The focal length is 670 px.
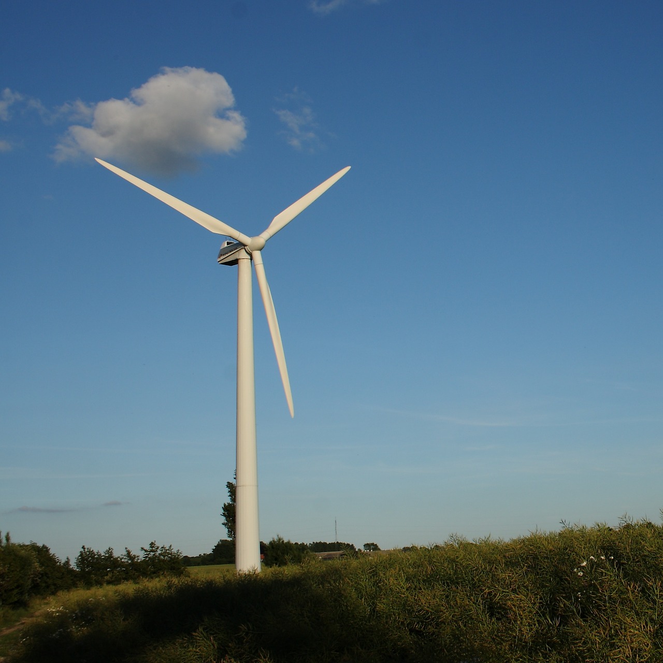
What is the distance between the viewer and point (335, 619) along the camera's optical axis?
17234 mm

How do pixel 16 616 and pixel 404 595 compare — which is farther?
pixel 16 616

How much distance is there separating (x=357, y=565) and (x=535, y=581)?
6.21 meters

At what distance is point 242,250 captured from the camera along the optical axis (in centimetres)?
3167

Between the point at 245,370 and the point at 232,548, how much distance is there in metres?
45.4

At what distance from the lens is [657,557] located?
49.1 feet

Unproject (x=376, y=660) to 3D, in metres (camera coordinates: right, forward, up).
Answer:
(1.01, 15.05, -7.41)

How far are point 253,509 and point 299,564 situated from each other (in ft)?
11.1

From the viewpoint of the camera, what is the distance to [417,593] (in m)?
17.0

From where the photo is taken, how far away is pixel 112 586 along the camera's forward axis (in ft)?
116

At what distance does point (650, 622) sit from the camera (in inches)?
517

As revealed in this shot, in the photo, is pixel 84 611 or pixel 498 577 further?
pixel 84 611

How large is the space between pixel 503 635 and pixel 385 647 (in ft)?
10.2

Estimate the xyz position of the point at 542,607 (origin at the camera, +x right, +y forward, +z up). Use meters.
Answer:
(4.78, 15.16, -6.27)

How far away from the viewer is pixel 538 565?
54.2ft

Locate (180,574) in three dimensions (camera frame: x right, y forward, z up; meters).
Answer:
(-8.66, 38.25, -13.94)

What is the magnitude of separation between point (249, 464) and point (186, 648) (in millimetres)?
10401

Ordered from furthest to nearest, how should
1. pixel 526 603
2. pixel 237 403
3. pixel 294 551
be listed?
pixel 294 551 > pixel 237 403 > pixel 526 603

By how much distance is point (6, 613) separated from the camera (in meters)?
37.9

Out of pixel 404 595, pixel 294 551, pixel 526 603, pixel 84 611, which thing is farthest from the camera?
pixel 294 551

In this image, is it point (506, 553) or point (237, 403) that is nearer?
point (506, 553)

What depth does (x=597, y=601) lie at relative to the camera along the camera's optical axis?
14.1 metres

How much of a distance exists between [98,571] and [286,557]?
660 inches
